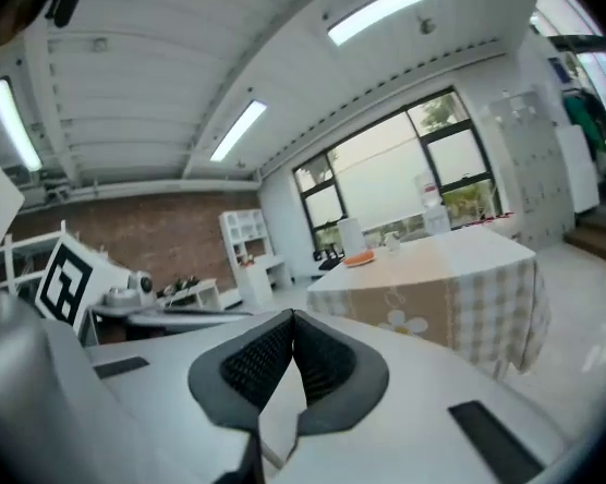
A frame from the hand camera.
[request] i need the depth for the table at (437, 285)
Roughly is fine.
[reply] ~0.4 meters
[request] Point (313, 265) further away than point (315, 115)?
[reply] Yes
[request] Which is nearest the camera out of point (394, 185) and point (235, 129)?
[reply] Point (235, 129)
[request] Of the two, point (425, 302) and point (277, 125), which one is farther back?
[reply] Point (277, 125)
